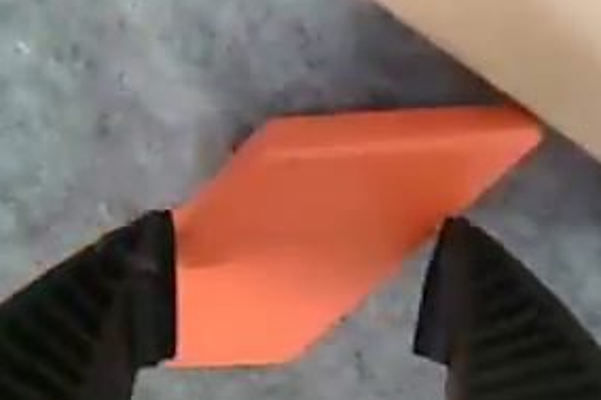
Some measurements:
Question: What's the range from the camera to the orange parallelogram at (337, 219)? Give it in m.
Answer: 0.121

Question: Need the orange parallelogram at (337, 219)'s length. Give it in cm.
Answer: 4.8

